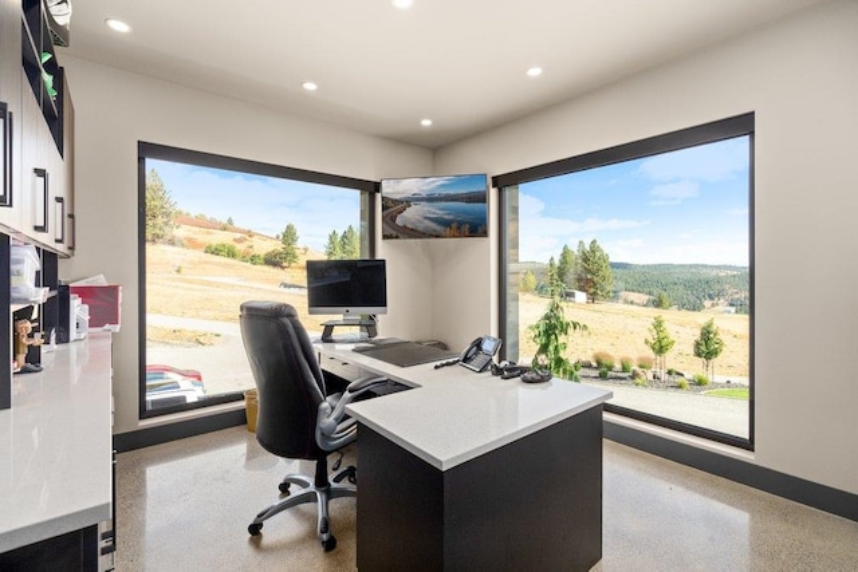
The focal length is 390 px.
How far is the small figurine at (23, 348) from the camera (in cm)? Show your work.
Edge pixels: (28, 320), (27, 373)
Real size across the view ≈ 22.8 cm
Size in pixels = √((28 − 27)² + (373 − 320)²) = 53 px
Depth = focal length × real size / size in pixels = 390 × 22.8 / 53 = 167.8 cm
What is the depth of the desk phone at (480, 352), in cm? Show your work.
Edge pixels: (489, 335), (471, 370)
Real size across the view ≈ 21.3 cm
Size in pixels = √((489 − 471)² + (370 − 335)²) = 39 px
Depth = focal length × real size / size in pixels = 390 × 21.3 / 39 = 213.0 cm
